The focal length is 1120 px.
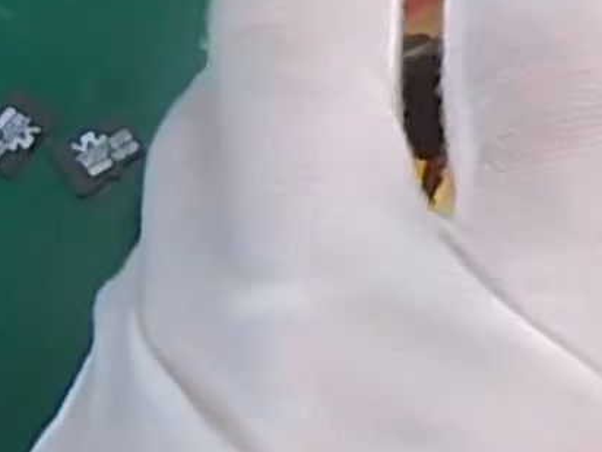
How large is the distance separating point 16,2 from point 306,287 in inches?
4.86

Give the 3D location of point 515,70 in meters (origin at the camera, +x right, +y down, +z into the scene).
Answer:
(0.019, -0.014, 0.104)

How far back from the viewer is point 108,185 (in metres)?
0.201

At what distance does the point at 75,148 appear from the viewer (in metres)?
0.201

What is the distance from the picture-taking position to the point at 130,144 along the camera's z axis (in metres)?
0.204

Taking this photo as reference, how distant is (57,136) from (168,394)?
0.093 m

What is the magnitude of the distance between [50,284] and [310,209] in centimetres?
9.6

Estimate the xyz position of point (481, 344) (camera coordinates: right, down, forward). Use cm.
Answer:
(1.6, 1.1, 10.4)

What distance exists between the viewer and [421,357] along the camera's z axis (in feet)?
0.341

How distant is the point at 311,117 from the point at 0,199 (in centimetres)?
10.3

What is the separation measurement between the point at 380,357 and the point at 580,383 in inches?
0.71

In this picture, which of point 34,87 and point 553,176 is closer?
point 553,176

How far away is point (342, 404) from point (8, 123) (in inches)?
4.54

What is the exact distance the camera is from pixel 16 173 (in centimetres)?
19.9

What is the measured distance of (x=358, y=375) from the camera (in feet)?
0.349

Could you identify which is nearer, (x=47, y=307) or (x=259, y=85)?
(x=259, y=85)

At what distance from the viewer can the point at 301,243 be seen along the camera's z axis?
109mm

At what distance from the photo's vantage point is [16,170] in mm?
199

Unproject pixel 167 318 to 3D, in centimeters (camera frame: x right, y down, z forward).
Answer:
(-1.5, 1.0, 12.5)

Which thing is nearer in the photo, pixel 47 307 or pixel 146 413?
pixel 146 413

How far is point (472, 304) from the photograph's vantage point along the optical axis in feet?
0.343
